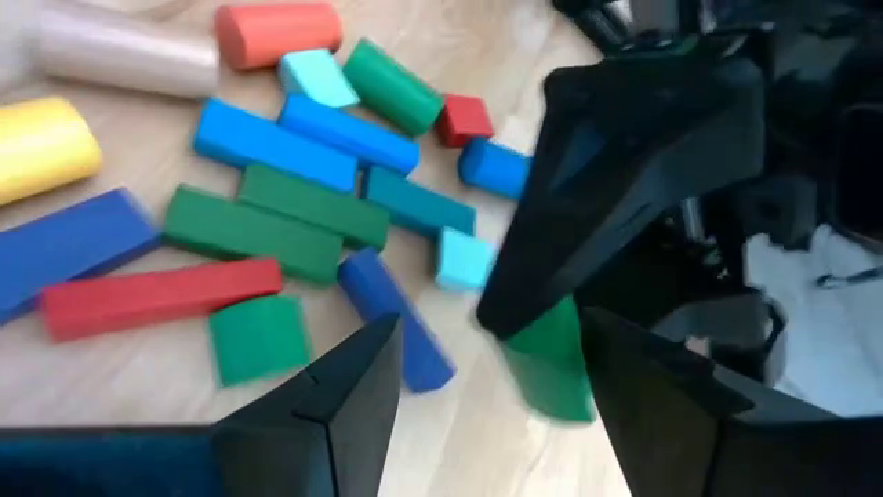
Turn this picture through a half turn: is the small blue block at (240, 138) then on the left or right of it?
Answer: right
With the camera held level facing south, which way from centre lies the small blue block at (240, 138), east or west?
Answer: east
